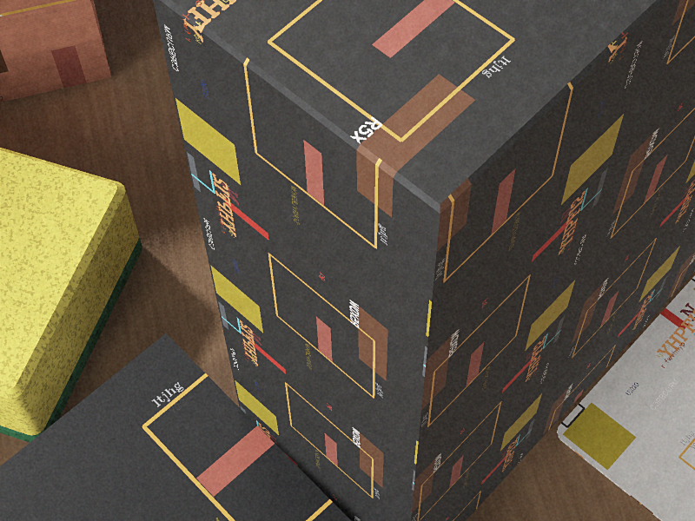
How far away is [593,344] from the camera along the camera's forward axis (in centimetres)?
34.1

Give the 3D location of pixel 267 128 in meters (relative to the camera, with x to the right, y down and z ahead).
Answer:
(-0.013, -0.021, 0.207)

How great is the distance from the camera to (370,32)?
7.81 inches

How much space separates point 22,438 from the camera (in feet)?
1.214

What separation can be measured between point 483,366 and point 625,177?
0.155ft

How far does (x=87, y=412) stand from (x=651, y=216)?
158 millimetres

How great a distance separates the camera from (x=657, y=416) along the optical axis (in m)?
0.373

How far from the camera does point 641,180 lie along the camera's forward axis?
266 mm

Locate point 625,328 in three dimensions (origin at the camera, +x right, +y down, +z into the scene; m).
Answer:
(0.079, 0.019, 0.363)

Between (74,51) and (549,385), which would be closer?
(549,385)

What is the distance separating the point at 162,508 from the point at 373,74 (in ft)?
0.572

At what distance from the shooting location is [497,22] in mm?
199

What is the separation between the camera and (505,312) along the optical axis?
0.808 feet

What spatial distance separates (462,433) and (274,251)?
7.0cm

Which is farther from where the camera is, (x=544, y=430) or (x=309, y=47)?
(x=544, y=430)

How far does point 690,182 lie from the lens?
1.004 ft

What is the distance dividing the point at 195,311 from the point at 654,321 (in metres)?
0.139

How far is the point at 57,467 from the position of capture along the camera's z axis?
339 mm

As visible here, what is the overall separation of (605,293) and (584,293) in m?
0.021

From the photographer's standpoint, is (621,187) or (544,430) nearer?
(621,187)

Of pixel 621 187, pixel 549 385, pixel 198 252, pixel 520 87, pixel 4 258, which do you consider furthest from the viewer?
pixel 198 252

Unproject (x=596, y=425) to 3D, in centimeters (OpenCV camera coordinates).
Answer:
(7.2, 4.8, 37.2)

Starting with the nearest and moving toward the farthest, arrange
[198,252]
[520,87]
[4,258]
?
[520,87], [4,258], [198,252]
